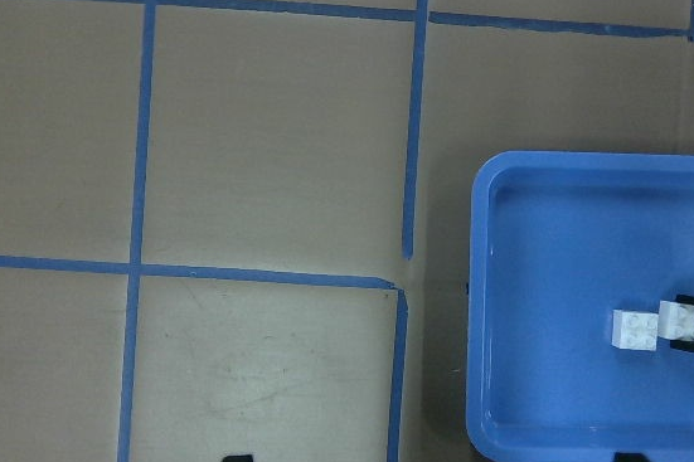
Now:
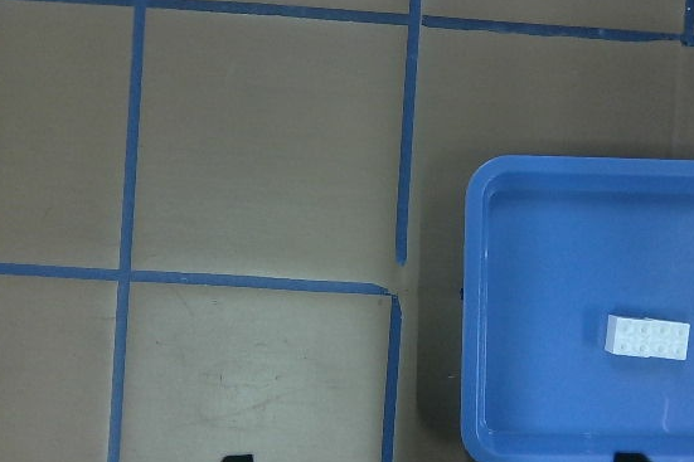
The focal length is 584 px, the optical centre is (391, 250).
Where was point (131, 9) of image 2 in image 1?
[142, 6]
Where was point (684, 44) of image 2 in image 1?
[690, 40]
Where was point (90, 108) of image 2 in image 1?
[100, 104]
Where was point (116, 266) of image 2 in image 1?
[126, 259]
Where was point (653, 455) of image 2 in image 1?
[657, 451]
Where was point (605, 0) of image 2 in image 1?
out of view
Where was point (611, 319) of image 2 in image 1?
[616, 313]
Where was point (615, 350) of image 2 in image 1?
[621, 344]
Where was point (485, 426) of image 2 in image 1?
[490, 419]
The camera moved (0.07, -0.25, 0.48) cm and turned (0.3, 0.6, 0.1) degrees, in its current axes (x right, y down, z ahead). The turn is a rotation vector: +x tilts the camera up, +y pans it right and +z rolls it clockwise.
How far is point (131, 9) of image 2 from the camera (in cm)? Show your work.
Match in image 1: (142, 6)
Lens distortion: small
Corrected for the turn = (142, 6) rotated by (-0.3, -0.6, -0.1) degrees = (135, 9)
Shift in x = 135 - 131 = 4 px, too small to triangulate
Estimated depth: about 51.7 cm
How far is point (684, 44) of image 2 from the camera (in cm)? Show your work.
Match in image 1: (690, 40)
Lens distortion: small
Corrected for the turn = (690, 40) rotated by (-0.3, -0.6, -0.1) degrees = (681, 44)
Shift in x = 681 - 684 = -3 px, too small to triangulate
Estimated depth: about 52.7 cm
